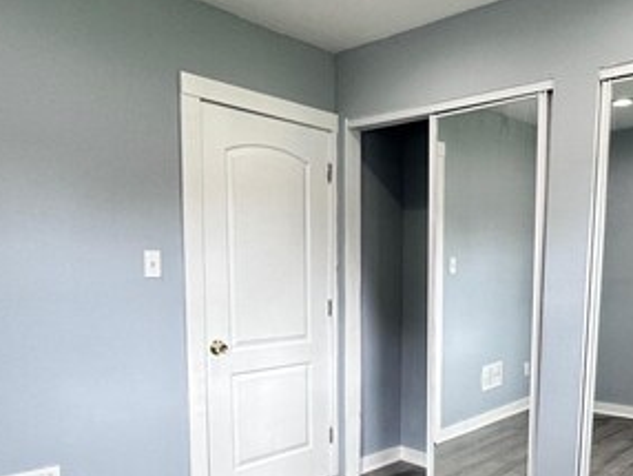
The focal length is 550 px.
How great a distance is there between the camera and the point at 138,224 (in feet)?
8.64

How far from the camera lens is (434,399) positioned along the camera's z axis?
2855 mm

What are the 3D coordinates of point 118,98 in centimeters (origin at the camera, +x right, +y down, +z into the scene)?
(-78, -54, 264)

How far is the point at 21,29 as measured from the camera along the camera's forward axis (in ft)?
8.03

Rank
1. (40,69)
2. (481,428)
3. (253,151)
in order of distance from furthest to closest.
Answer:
(481,428) → (253,151) → (40,69)

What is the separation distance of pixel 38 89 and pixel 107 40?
0.37 m

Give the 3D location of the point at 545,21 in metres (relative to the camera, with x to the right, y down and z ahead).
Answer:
(1.01, -0.91, 2.45)

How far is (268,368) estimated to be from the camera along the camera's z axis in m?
3.04

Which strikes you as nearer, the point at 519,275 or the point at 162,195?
the point at 162,195

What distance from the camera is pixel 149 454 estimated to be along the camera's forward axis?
2.57m

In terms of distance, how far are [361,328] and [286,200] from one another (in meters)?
0.91

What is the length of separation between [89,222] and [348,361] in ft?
5.23

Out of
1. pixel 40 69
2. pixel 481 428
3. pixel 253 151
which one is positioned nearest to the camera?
pixel 40 69

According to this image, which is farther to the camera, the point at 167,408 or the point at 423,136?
the point at 423,136

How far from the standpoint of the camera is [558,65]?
2371 millimetres

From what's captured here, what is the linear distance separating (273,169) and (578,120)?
155 centimetres

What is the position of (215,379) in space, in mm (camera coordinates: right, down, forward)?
(-476, 733, 2812)

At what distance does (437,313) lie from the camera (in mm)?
2903

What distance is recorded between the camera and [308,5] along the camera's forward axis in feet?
9.40

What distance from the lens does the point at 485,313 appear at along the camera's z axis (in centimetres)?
347

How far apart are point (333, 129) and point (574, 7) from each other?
1.45 m

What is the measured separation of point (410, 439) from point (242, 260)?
5.73ft

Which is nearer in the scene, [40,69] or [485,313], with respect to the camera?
[40,69]
